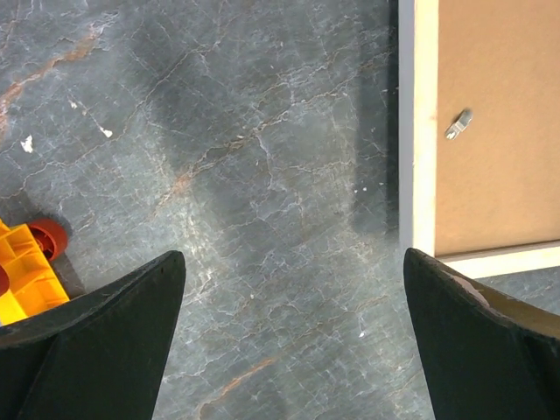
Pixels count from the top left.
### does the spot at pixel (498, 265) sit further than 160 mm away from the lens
Yes

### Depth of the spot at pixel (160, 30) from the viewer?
The depth is 237 mm.

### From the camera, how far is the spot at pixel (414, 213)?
I'd say 232 mm.

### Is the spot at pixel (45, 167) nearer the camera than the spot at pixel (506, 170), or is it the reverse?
That's the spot at pixel (45, 167).

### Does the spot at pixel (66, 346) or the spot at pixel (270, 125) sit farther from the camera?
The spot at pixel (270, 125), by depth.

